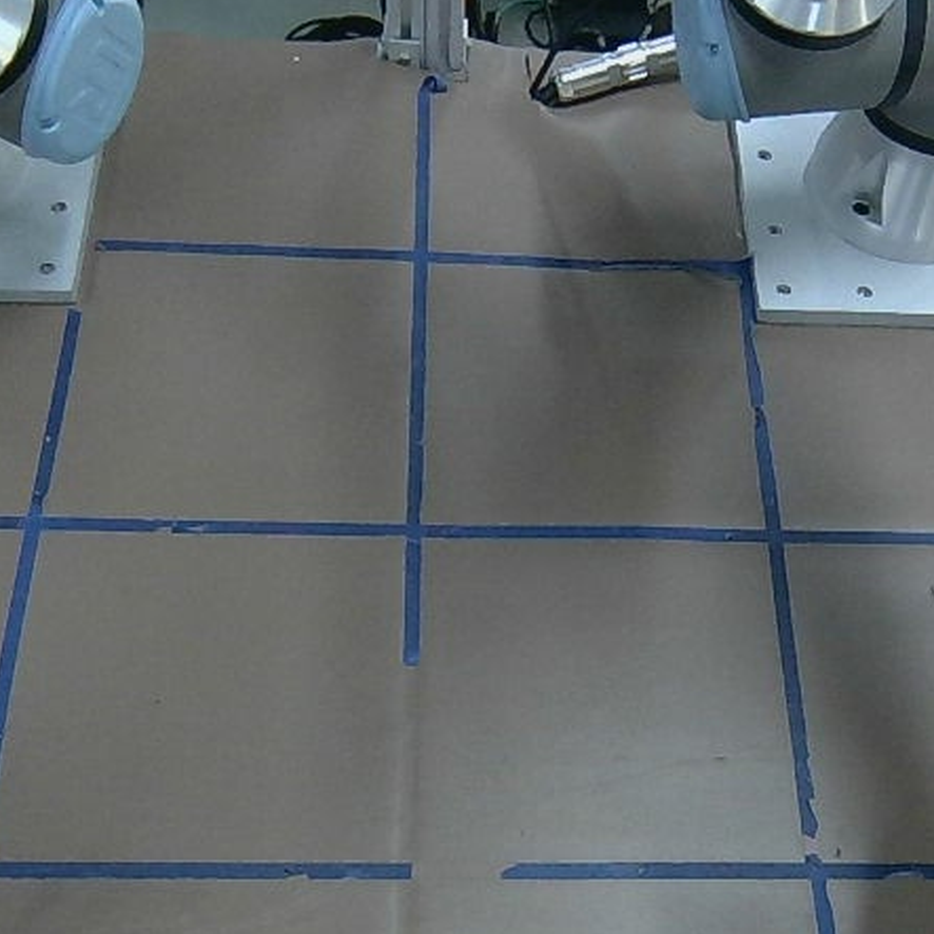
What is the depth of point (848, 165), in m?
1.074
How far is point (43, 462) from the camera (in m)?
0.985
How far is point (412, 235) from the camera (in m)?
1.100
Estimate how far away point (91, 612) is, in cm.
93.3
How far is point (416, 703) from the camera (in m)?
0.906
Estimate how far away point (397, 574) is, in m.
0.953
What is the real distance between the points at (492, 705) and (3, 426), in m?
0.393
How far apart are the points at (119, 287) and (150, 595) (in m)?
0.261
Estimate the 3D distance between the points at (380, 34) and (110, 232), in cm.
27.6
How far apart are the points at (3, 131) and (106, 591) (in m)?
0.290
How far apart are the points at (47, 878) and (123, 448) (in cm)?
30.8
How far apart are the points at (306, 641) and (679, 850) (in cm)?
26.9
